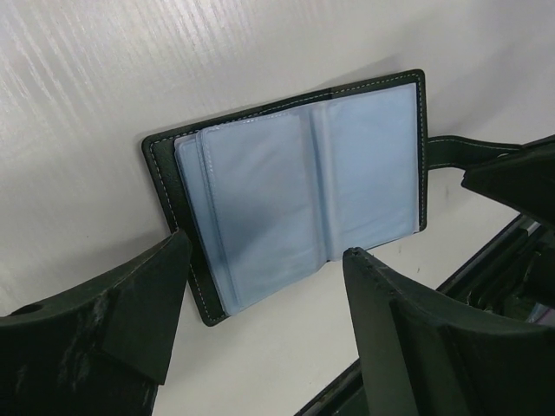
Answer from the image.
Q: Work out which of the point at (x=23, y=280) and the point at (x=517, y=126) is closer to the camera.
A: the point at (x=23, y=280)
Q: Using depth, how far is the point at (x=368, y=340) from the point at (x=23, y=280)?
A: 13.4 centimetres
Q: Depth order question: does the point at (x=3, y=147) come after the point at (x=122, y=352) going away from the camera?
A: yes
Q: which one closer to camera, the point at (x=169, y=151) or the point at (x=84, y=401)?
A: the point at (x=84, y=401)
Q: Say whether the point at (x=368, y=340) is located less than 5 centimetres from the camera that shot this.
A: no
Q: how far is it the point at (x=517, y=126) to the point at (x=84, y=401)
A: 36.3 centimetres
